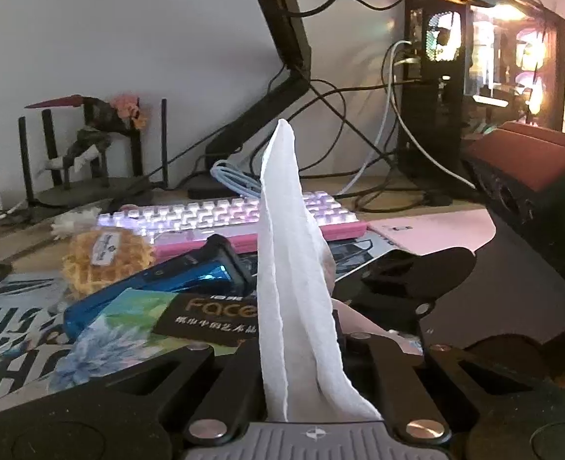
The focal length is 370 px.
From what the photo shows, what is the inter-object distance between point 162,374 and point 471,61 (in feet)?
2.28

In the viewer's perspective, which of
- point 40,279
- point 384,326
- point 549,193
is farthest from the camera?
point 40,279

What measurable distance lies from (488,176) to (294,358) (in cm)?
11.1

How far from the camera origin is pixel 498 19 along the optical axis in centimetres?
58.6

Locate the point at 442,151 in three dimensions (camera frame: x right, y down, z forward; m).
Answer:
(0.302, -0.151, 0.638)

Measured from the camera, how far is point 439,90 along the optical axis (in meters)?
0.62

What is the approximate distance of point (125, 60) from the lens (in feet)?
1.84

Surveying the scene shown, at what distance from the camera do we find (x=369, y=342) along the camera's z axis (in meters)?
0.10

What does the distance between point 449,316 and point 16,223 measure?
57.4 cm

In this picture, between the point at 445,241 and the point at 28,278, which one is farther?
the point at 445,241

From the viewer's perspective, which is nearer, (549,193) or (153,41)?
(549,193)

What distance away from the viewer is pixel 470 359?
0.08 meters

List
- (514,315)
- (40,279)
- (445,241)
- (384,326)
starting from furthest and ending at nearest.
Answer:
(445,241), (40,279), (384,326), (514,315)

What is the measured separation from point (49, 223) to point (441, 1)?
2.537ft

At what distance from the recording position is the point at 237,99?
2.107 feet

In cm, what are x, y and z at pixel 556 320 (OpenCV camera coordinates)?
(9.3, 3.1, 9.7)

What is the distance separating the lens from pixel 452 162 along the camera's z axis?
61.6cm

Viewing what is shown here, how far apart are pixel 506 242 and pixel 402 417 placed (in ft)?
0.42

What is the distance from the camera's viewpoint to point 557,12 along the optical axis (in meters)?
0.77

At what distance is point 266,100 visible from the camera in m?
0.64

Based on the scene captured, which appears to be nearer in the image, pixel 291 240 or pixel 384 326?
pixel 291 240

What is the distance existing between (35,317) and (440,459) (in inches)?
12.72

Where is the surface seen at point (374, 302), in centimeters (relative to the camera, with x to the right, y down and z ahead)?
(5.2, 4.1, 20.1)
